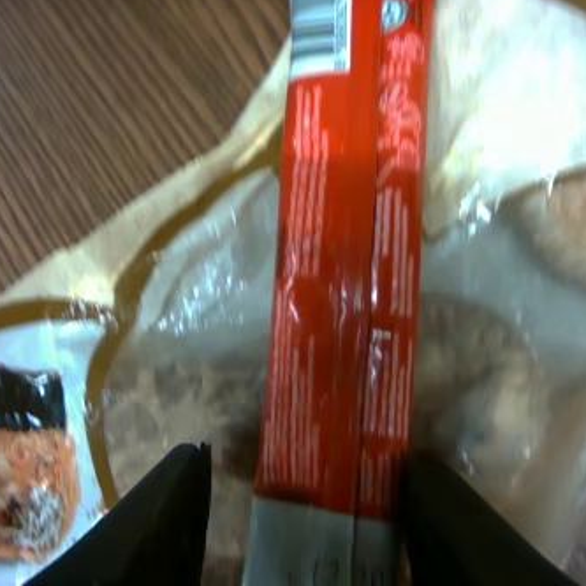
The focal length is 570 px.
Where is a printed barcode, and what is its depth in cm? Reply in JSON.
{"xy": [324, 2], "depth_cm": 11.5}
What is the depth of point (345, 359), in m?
0.100
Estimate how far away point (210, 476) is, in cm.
10.4
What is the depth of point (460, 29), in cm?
11.3
